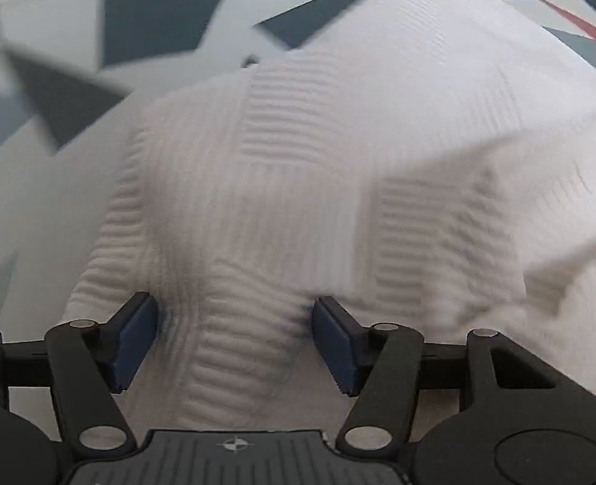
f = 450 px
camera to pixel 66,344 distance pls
It's 0.088 m away.

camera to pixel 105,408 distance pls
It's 0.069 m away.

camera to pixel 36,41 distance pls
It's 0.256 m away.

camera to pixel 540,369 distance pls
It's 0.088 m away.

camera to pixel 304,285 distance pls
It's 0.142 m away.

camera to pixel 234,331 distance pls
It's 0.138 m away.

